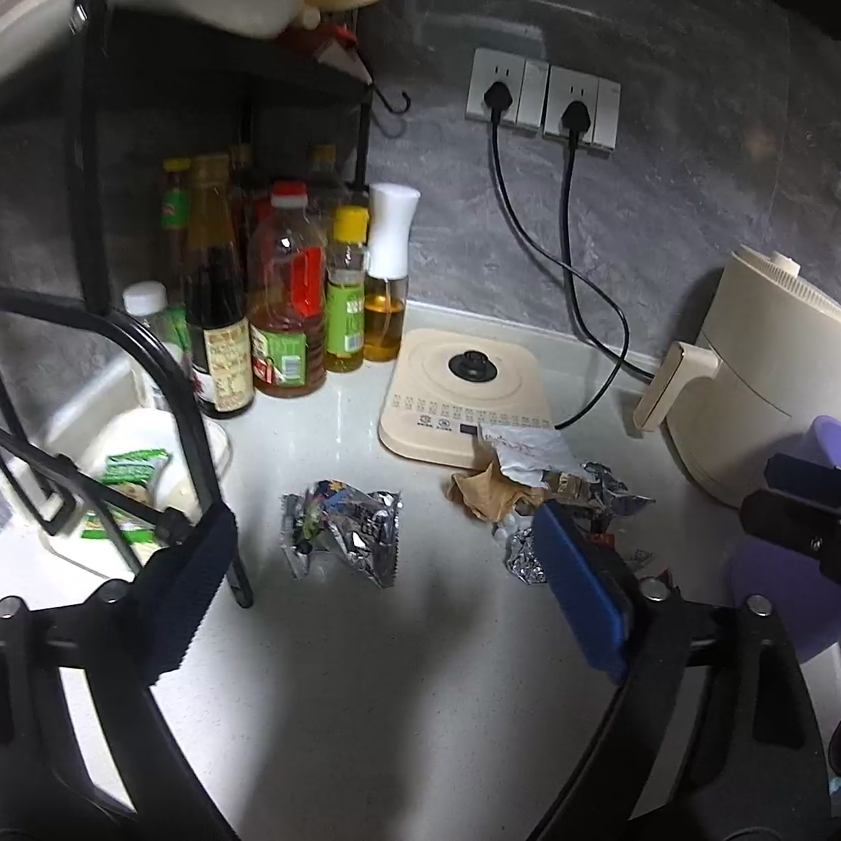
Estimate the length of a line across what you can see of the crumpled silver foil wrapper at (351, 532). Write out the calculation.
True size ≈ 8.4 cm
Edge pixels: (282, 524), (399, 539)
Apparent size = sqrt((399 - 282)^2 + (539 - 524)^2) = 118 px
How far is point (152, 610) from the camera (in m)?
0.063
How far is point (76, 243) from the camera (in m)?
0.115
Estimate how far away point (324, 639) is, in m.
0.233
